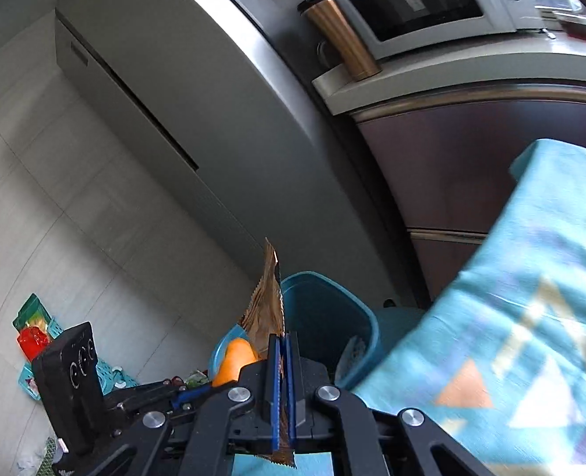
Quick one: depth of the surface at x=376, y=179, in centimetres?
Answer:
60.7 centimetres
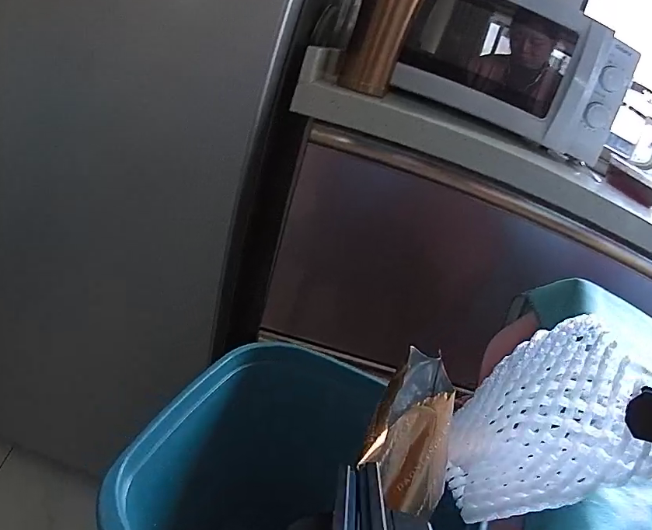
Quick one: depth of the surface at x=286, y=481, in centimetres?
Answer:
33.3 centimetres
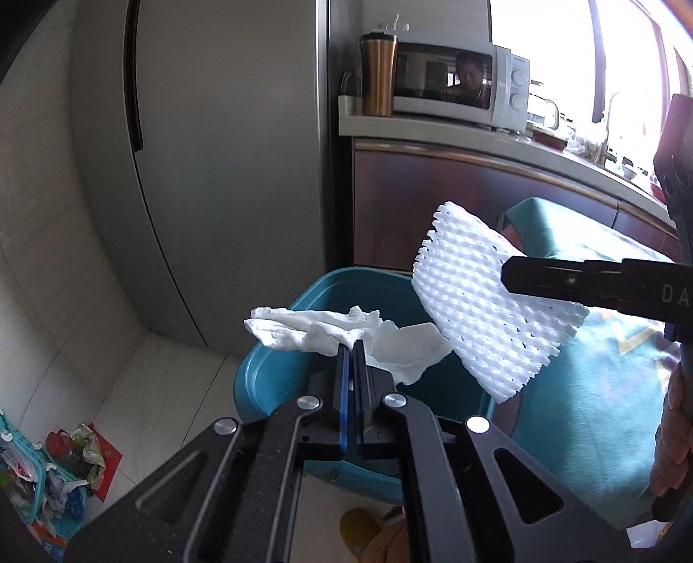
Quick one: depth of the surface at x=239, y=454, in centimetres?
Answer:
6.0 centimetres
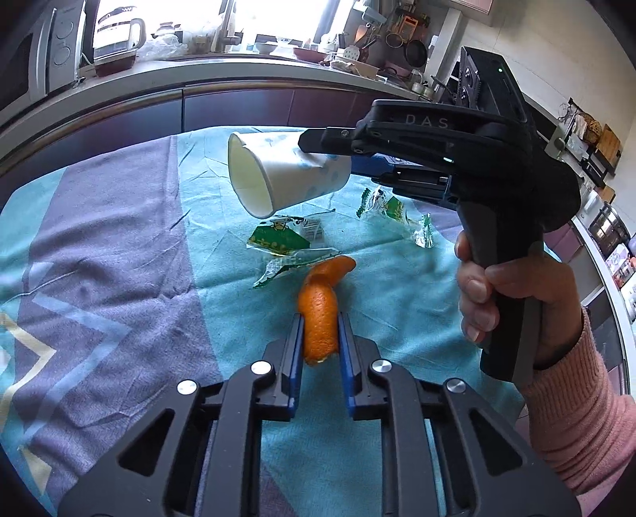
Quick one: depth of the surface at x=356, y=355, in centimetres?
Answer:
8.7 centimetres
